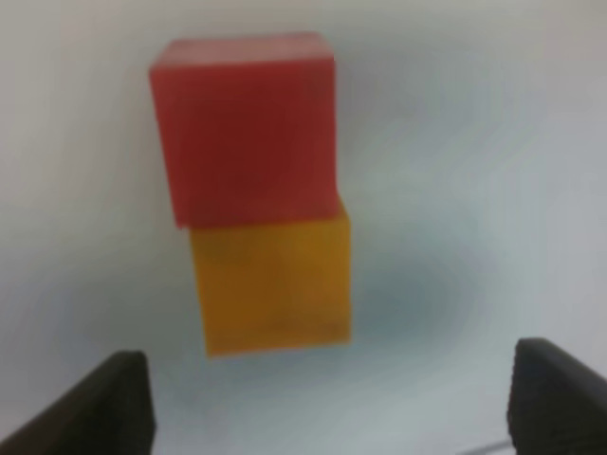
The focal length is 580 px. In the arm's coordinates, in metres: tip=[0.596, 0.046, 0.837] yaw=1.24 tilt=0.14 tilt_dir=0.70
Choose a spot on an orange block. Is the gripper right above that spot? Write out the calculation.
Orange block: at (275, 280)
Going straight down, the gripper lands at: (297, 289)
Error right in the image ≈ -0.006 m
Error up in the image ≈ 0.003 m
Image right, in the arm's axes = (cos(yaw), sin(yaw)) = (cos(1.24), sin(1.24)) = (0.325, 0.946)
Image up, in the arm's axes = (-sin(yaw), cos(yaw)) = (-0.946, 0.325)
Move = error right * image right + error up * image up = -0.006 * (0.325, 0.946) + 0.003 * (-0.946, 0.325) = (-0.005, -0.005) m
Goal = tip + move = (0.596, 0.046) + (-0.005, -0.005) = (0.591, 0.041) m
Distance to move = sqrt((-0.005)^2 + (-0.005)^2) = 0.007 m
Lined up (within 0.02 m)? 0.007 < 0.02, so yes
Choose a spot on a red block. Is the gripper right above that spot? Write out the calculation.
Red block: at (245, 104)
Going straight down, the gripper lands at: (297, 289)
Error right in the image ≈ -0.012 m
Error up in the image ≈ 0.048 m
Image right, in the arm's axes = (cos(yaw), sin(yaw)) = (cos(1.24), sin(1.24)) = (0.325, 0.946)
Image up, in the arm's axes = (-sin(yaw), cos(yaw)) = (-0.946, 0.325)
Move = error right * image right + error up * image up = -0.012 * (0.325, 0.946) + 0.048 * (-0.946, 0.325) = (-0.049, 0.004) m
Goal = tip + move = (0.596, 0.046) + (-0.049, 0.004) = (0.547, 0.050) m
Distance to move = sqrt((-0.049)^2 + 0.004^2) = 0.049 m
Lined up (within 0.02 m)? 0.049 >= 0.02, so no
